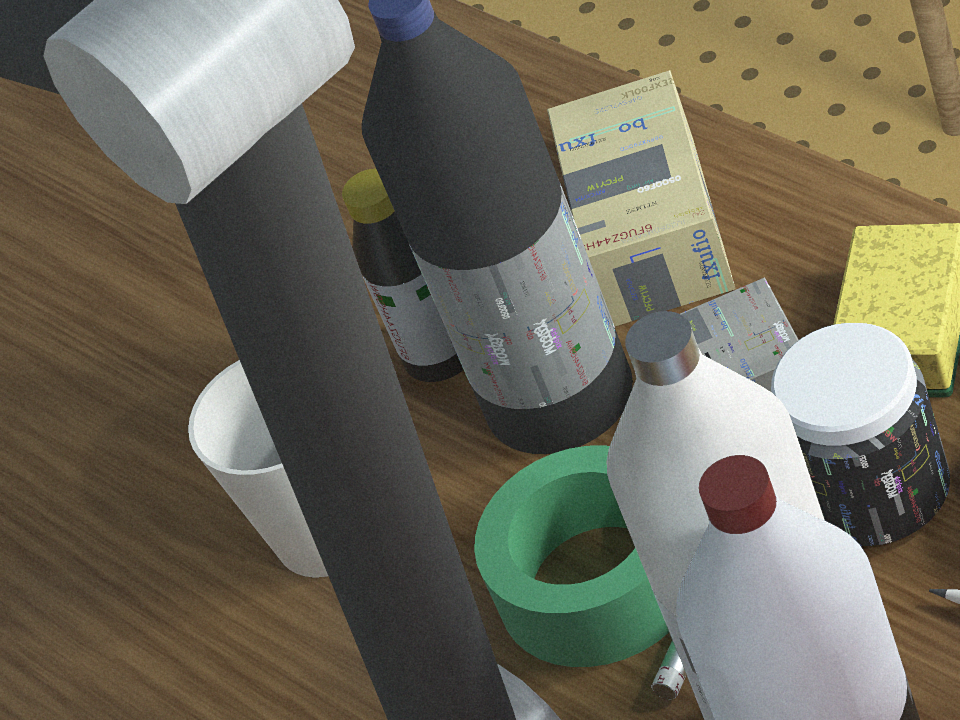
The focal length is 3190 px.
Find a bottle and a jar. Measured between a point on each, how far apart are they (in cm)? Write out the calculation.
Bottle: at (492, 233), depth ≈ 167.7 cm
Jar: at (864, 430), depth ≈ 162.6 cm
Gap in the image plane ≈ 21.5 cm
Depth gap = 167.7 - 162.6 = 5.1 cm
Total distance = √(gap in the image plane² + depth gap²) = √(21.5² + 5.1²) = 22.1 cm
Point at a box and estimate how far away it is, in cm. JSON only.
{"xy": [640, 198], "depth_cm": 183.2}
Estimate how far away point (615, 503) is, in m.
1.74
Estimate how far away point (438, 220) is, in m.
1.67
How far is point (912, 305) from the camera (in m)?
1.75
